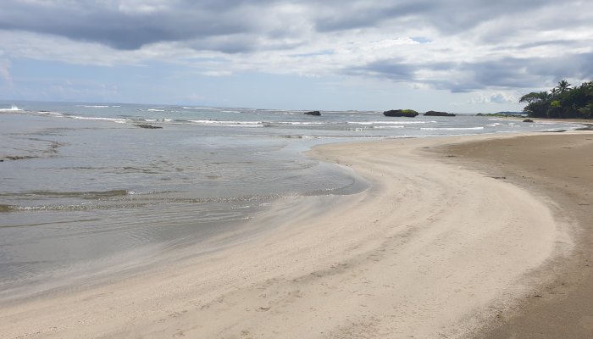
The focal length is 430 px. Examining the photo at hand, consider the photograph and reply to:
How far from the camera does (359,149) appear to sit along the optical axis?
23.0m

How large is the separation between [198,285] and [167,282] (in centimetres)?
41

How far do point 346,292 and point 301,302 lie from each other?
543mm

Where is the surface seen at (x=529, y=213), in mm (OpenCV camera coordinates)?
(4572, 855, 8492)

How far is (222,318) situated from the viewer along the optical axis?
4.14 metres

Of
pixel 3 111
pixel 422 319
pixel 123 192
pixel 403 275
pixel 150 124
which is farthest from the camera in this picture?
pixel 3 111

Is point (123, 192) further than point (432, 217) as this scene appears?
Yes

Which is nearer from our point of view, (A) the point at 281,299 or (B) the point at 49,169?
(A) the point at 281,299

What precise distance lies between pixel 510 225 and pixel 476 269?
257cm

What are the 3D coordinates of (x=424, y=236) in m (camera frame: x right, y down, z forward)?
(2.04, 1.06, 6.91)

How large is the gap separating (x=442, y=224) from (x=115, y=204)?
668cm

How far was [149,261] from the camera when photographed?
5.97 m

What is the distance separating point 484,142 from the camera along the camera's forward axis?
2752cm

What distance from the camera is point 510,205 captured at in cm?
916

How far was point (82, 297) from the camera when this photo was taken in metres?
4.73

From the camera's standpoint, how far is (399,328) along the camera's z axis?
399 centimetres

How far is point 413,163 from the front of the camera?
17.1m

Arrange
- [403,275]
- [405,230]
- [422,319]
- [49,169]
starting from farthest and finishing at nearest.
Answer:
[49,169]
[405,230]
[403,275]
[422,319]

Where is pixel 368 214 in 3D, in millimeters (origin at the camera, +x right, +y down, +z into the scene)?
(1423, 890, 8516)

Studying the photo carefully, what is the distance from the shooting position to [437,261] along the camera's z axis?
18.9ft

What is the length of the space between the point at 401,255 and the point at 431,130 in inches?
1708

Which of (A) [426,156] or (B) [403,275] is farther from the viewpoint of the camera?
(A) [426,156]

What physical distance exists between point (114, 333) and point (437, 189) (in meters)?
9.09
